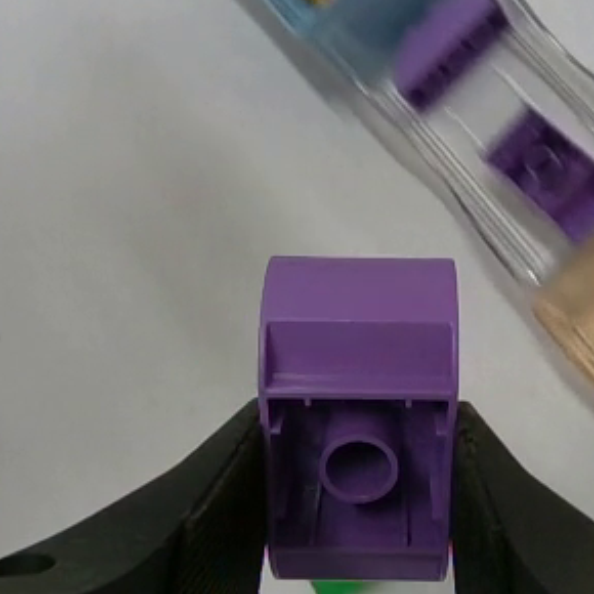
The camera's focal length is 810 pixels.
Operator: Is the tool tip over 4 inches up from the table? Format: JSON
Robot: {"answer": true}
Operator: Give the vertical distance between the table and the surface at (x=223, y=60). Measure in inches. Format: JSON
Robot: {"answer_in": 0.0}
